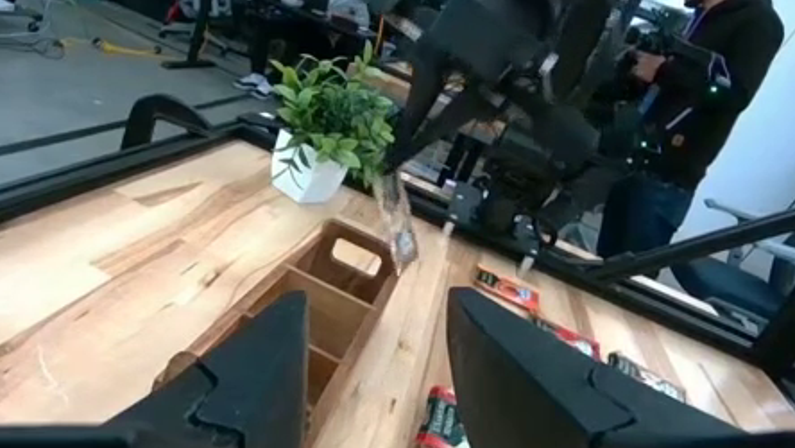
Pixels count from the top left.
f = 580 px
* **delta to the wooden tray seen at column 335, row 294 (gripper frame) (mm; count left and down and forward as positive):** (7, 130, 263)
